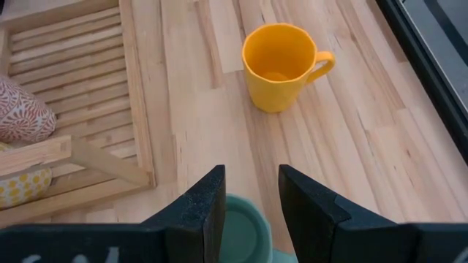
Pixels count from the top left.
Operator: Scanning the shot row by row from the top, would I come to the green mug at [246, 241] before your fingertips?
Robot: No
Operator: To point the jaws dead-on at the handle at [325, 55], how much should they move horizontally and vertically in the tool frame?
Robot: Right: 10.6 centimetres, up: 4.3 centimetres
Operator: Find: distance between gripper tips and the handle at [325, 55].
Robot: Approx. 24.3 centimetres
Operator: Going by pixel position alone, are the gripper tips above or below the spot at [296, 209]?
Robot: Above
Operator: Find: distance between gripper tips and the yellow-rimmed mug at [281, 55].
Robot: Approx. 27.2 centimetres
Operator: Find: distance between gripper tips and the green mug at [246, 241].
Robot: Approx. 21.9 centimetres
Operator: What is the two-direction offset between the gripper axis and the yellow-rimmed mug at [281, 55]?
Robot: Right: 6.1 centimetres, up: 4.0 centimetres
